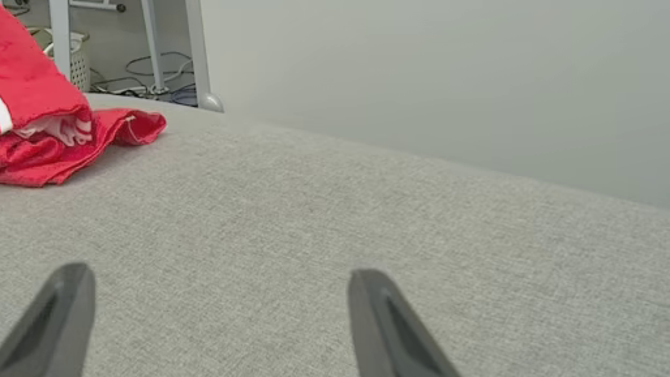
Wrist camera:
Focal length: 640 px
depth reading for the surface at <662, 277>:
31cm
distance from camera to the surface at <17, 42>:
44cm
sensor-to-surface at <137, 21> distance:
217cm
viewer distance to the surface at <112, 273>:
31cm
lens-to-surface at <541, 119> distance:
62cm
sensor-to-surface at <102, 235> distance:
34cm
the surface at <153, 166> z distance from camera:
41cm
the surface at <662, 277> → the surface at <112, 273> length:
25cm
